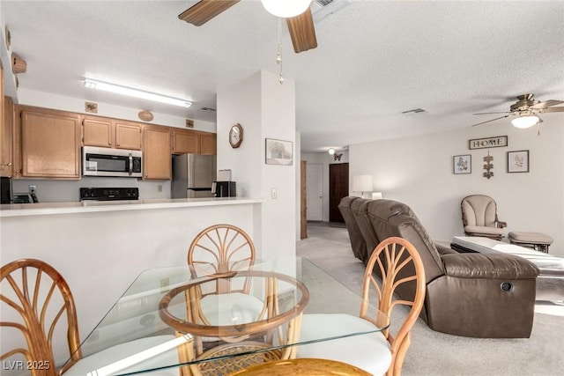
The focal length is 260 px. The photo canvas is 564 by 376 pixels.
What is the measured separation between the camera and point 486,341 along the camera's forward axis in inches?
79.9

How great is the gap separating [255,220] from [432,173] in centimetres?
474

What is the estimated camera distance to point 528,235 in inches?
156

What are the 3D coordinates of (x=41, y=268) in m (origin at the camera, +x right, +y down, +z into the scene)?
(-1.01, 0.34, 1.11)

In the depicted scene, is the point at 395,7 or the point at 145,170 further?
the point at 145,170

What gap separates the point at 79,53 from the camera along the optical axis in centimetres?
228

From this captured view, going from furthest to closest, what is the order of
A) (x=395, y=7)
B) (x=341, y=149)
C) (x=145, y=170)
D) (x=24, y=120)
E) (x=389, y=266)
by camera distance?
(x=341, y=149)
(x=145, y=170)
(x=24, y=120)
(x=395, y=7)
(x=389, y=266)

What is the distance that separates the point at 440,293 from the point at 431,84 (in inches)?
90.3

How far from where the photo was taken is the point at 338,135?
6039 mm

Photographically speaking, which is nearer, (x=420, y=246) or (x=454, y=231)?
(x=420, y=246)

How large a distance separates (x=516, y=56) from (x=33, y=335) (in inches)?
149

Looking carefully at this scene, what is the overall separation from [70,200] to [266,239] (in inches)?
117

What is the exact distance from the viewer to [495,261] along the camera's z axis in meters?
2.02

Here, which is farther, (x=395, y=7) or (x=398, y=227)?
(x=398, y=227)

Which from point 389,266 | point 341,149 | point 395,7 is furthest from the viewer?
point 341,149

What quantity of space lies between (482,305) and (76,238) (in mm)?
3009

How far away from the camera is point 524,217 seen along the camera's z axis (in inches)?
184

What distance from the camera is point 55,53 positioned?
2285 mm

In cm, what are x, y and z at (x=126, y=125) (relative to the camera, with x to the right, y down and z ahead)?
(-226, -91, 382)

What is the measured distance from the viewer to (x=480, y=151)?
5.17 metres

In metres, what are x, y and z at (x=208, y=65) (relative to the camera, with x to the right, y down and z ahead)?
(-0.70, -1.17, 2.52)

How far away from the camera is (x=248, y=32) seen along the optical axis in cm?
197

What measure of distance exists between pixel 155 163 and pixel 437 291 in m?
3.95
